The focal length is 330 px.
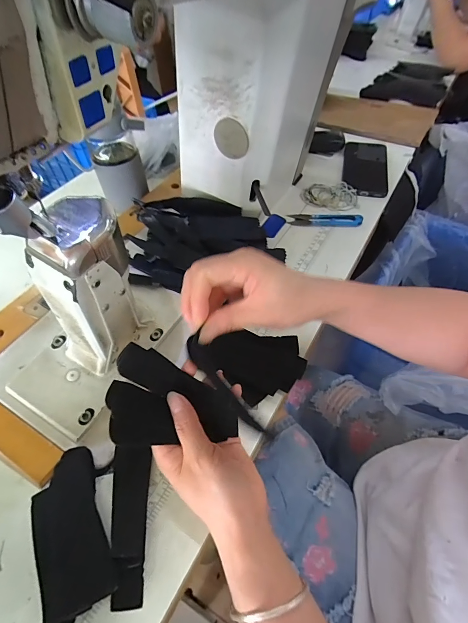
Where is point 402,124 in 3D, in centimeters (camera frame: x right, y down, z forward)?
(36.7, -40.7, 70.9)

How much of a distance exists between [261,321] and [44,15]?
0.208 metres

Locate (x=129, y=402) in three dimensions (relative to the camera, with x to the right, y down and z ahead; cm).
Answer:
(-8.7, 7.5, 27.1)

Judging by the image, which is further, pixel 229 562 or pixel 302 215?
pixel 302 215

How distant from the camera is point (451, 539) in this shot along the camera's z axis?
24.8cm

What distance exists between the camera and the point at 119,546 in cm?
26.7

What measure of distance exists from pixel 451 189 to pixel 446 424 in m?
0.642

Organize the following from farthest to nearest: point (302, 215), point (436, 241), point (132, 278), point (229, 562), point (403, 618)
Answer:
point (436, 241)
point (302, 215)
point (132, 278)
point (403, 618)
point (229, 562)

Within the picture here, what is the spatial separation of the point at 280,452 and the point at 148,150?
1.748 feet

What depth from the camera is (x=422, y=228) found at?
31.86 inches

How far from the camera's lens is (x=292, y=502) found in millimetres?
380

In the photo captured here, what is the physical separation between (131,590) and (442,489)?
0.289 meters

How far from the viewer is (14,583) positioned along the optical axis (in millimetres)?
265

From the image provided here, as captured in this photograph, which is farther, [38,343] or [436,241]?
[436,241]

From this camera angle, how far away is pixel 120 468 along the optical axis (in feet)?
1.025

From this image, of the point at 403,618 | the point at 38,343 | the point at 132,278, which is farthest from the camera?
the point at 132,278

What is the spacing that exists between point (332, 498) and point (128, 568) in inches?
9.46

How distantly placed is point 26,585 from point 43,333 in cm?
23.2

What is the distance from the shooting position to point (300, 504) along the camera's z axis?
379mm

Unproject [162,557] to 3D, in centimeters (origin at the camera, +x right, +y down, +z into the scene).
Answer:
(-6.0, 20.6, 27.3)

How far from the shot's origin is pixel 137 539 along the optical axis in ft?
0.891

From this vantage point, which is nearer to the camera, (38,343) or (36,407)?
(36,407)

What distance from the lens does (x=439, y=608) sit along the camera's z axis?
0.234 metres
